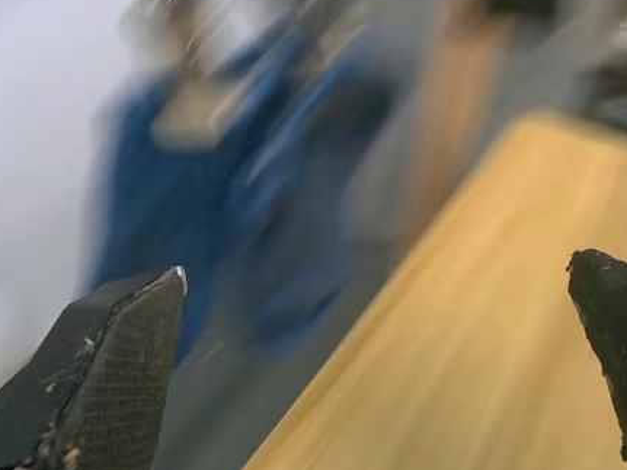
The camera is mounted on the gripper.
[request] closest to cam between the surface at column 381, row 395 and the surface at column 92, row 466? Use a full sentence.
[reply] Out of the surface at column 381, row 395 and the surface at column 92, row 466, closest to the camera is the surface at column 92, row 466.
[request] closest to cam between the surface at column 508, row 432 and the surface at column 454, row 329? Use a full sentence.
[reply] Out of the surface at column 508, row 432 and the surface at column 454, row 329, closest to the camera is the surface at column 508, row 432.
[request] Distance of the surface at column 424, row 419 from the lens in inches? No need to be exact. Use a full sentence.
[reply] The surface at column 424, row 419 lies at roughly 13 inches from the camera.
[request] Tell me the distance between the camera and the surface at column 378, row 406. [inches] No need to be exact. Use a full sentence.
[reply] The surface at column 378, row 406 sits 13 inches from the camera.
